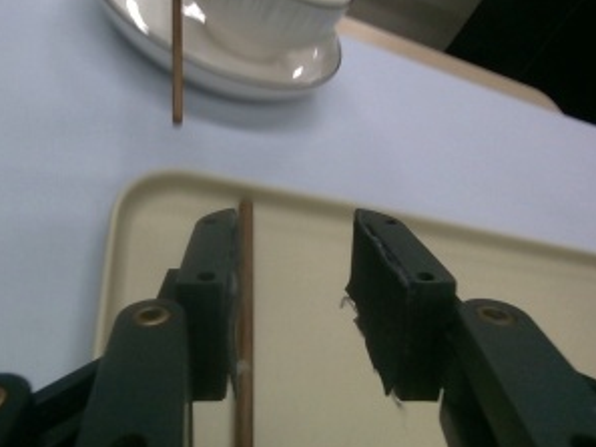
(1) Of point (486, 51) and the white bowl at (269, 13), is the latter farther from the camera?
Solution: no
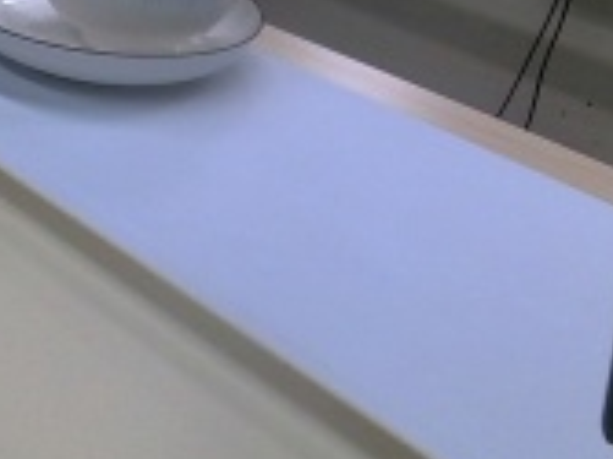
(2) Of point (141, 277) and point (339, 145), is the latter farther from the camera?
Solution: yes
